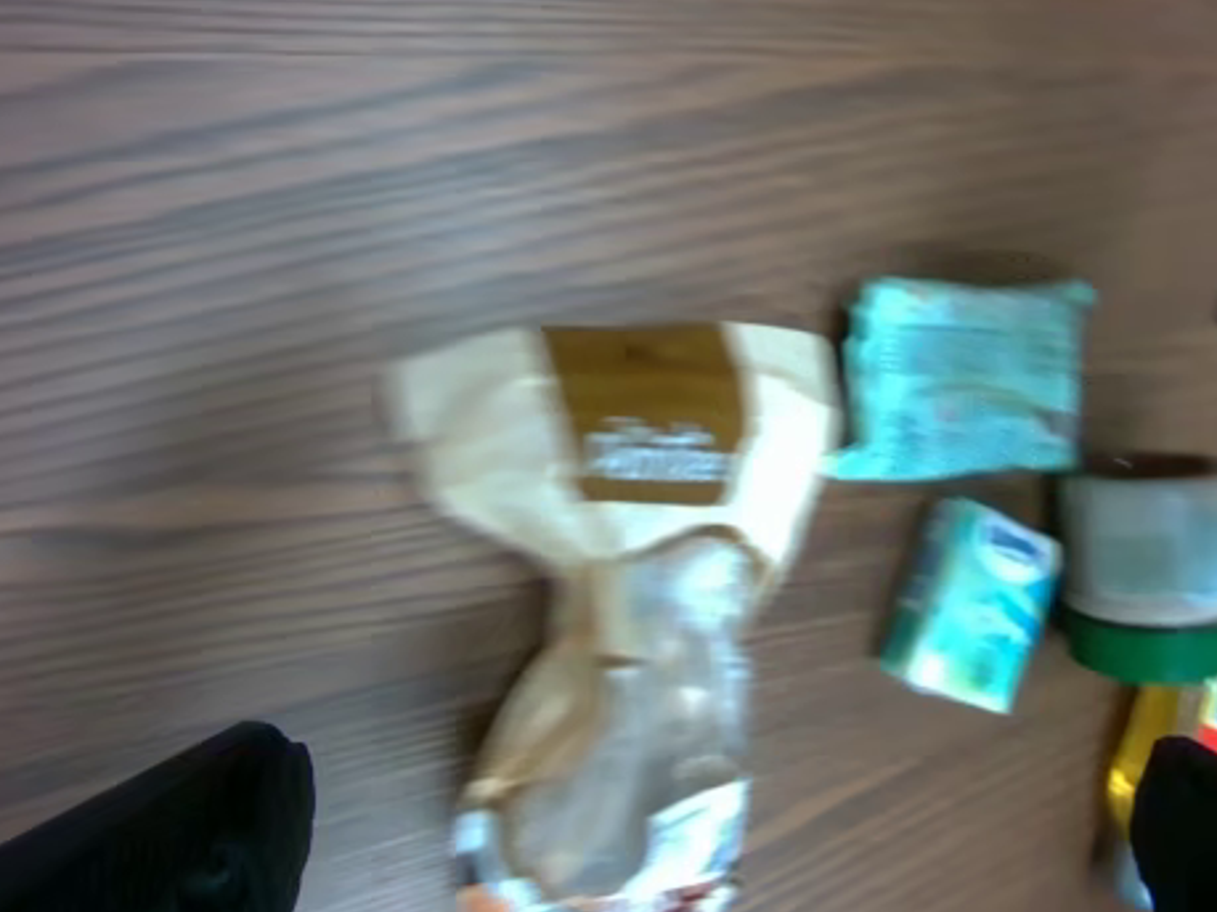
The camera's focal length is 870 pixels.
Looking at the picture, what's the actual width of the teal packet at (x=961, y=351)?
Answer: roughly 7.1 centimetres
Of the snack bag at (x=624, y=444) and the teal packet at (x=961, y=351), which has the smaller depth?
Answer: The snack bag sits closer.
